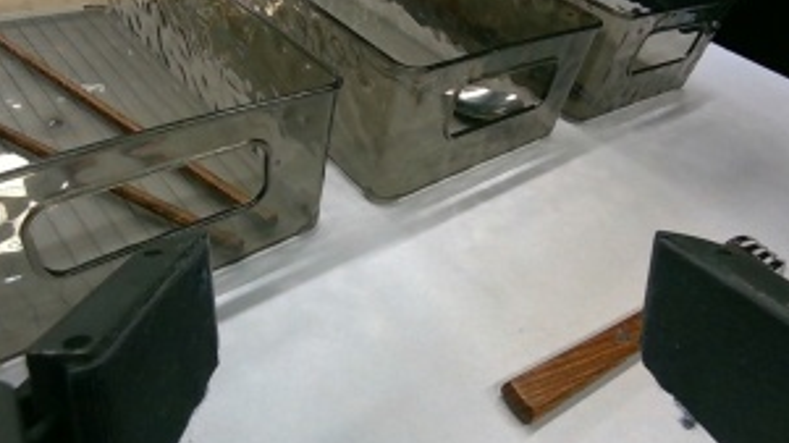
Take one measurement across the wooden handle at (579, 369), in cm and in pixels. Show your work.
True size: about 1.5 cm
Edge pixels: (567, 349), (589, 385)
Size in pixels = sqrt((589 - 567)^2 + (385 - 349)^2) = 42 px
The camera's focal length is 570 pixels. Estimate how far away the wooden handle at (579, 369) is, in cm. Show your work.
Depth = focal length * true size / size in pixels = 570 * 1.5 / 42 = 20.4 cm
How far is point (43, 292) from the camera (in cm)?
18.1
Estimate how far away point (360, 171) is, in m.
0.283
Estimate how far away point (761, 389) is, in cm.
7.4
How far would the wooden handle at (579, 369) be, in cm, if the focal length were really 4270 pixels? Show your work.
Depth = focal length * true size / size in pixels = 4270 * 1.5 / 42 = 152.5 cm
